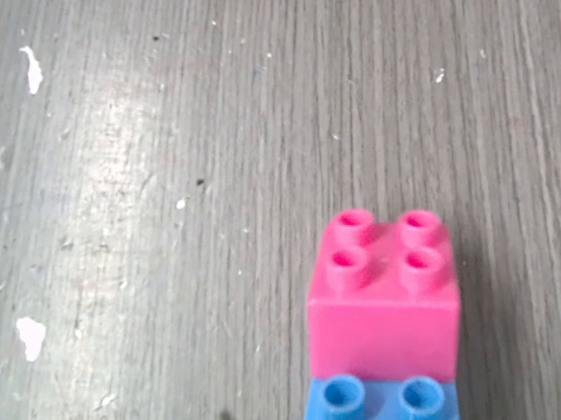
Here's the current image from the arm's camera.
Relative to the camera, point 240,200 sits at a depth of 16.7 cm.
Taking depth into account, point 322,372 and point 301,71 are 8.9 cm apart.
In this image, the depth of point 322,372 is roughly 11.7 cm.
The depth of point 85,198 is 17.9 cm.
Point 391,87 lies at a distance from point 240,200 of about 5.4 cm.
